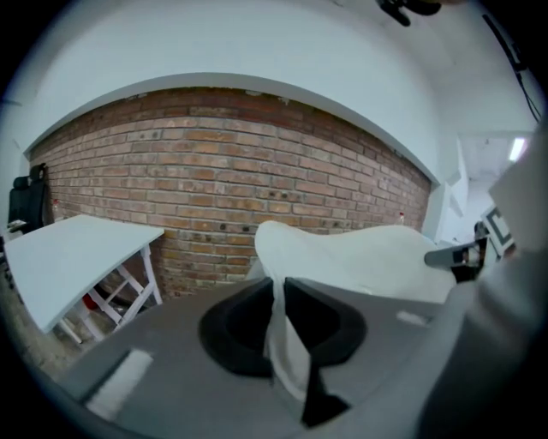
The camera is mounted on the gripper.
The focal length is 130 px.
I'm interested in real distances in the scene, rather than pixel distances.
1. What distance is there between point 205,213 and point 375,150?
approximately 42.0 in
2. How much distance separates the camera from point 250,177?
approximately 21.9 in
3. From where the camera stands, is point 205,213 or point 375,150 closer?
point 205,213
4. Range to point 298,126?
approximately 21.4 in
5. What's the z-distance of point 220,192 from the camera?
approximately 21.3 in
6. So how far is point 220,192 from point 338,103?
approximately 26.0 in
7. Depth of point 338,103 from the viewer?
approximately 16.6 in
8. Please compute the straight-line distance between point 250,177 and point 202,228.
approximately 12.9 in
